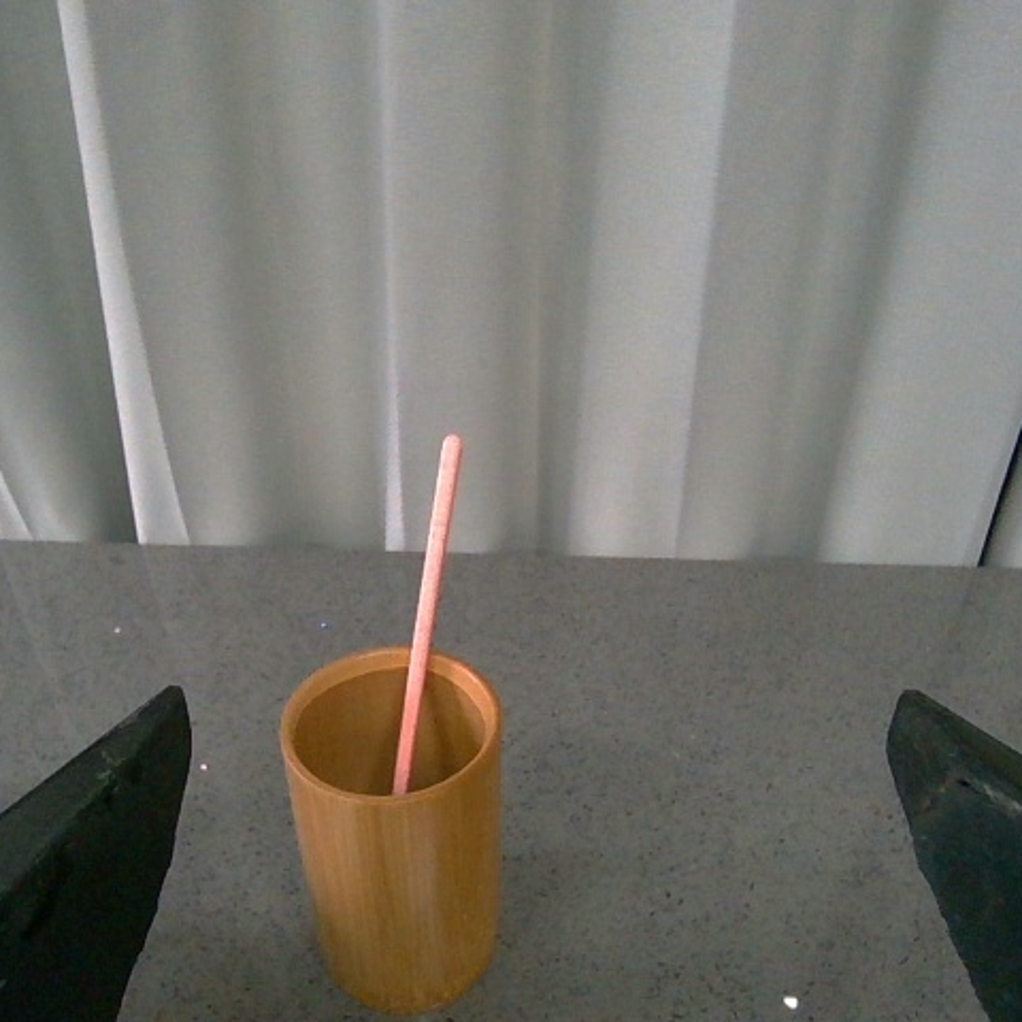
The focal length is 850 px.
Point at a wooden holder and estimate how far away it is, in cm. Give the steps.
Pixel: (403, 867)
Endpoints: (297, 830), (499, 830)
Size in pixels = 499 − 297 = 202 px
Actual size ≈ 7.6 cm
Distance from the camera = focal length × actual size / size in pixels = 850 × 7.6 / 202 = 32.0 cm
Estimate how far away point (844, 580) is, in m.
0.630
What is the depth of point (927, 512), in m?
0.619
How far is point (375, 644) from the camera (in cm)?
56.9
